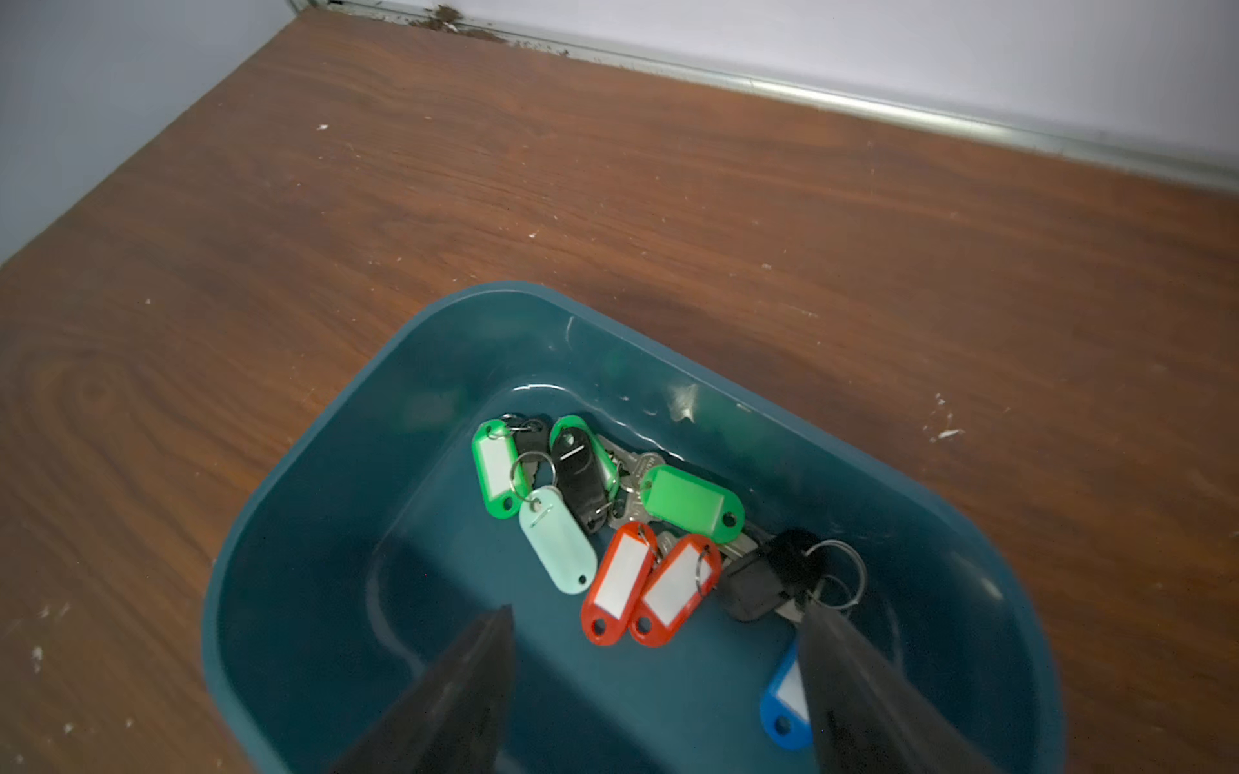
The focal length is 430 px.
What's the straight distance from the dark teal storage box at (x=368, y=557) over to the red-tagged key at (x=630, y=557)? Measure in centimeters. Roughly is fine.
approx. 12 centimeters

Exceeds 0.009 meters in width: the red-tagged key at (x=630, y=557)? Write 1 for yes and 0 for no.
1

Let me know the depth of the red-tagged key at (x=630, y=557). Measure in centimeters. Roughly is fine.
approx. 19 centimeters

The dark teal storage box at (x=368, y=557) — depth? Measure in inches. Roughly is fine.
approx. 8 inches

